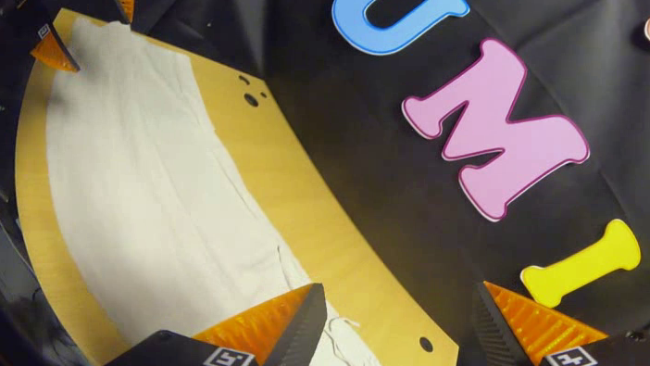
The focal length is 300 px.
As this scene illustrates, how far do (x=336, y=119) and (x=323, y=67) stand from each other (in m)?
0.186

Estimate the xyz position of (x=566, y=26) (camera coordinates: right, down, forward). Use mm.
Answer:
(553, -429, 437)

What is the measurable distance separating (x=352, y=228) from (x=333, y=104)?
0.410 metres

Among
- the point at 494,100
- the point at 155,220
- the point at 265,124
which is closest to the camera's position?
the point at 155,220

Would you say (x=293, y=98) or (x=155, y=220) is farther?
(x=293, y=98)

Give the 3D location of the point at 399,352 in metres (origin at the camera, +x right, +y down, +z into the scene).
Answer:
(0.138, 0.443, 0.561)

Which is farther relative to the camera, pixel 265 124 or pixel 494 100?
pixel 265 124

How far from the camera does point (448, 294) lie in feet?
2.404

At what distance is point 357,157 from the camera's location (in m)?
0.819

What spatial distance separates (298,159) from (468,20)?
2.116 ft

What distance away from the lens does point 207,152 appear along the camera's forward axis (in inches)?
22.27

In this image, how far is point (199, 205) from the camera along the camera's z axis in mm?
462

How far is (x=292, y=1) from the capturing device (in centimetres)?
76.1

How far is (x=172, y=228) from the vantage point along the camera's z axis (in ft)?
1.256

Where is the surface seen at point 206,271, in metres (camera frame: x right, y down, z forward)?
(-0.174, 0.141, 0.385)

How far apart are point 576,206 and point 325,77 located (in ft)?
2.562

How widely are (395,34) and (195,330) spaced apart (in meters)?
0.813

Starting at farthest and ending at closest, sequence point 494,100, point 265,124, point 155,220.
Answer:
point 265,124 > point 494,100 > point 155,220

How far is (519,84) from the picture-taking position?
521mm

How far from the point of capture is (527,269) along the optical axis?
1.891ft

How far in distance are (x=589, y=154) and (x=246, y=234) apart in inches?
28.84

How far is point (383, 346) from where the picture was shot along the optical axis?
1.797 feet
